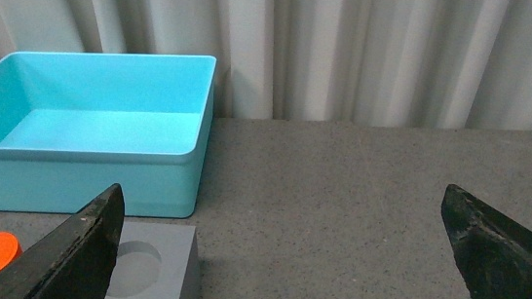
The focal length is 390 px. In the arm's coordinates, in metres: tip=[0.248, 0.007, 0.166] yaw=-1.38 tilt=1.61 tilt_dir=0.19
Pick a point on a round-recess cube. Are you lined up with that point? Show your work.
Round-recess cube: at (148, 288)
Going straight down, the gripper lands: below the image
Error right in the image ≈ -0.080 m
Error up in the image ≈ 0.107 m
Image right, in the arm's axes = (cos(yaw), sin(yaw)) = (cos(-1.38), sin(-1.38)) = (0.190, -0.982)
Image up, in the arm's axes = (-sin(yaw), cos(yaw)) = (0.982, 0.190)
Move = error right × image right + error up × image up = -0.080 × (0.190, -0.982) + 0.107 × (0.982, 0.190) = (0.090, 0.099) m
Goal = tip + move = (0.248, 0.007) + (0.090, 0.099) = (0.338, 0.106) m
Length of the move = √(0.090² + 0.099²) = 0.134 m
Lined up (within 0.02 m)? 0.134 ≥ 0.02, so no
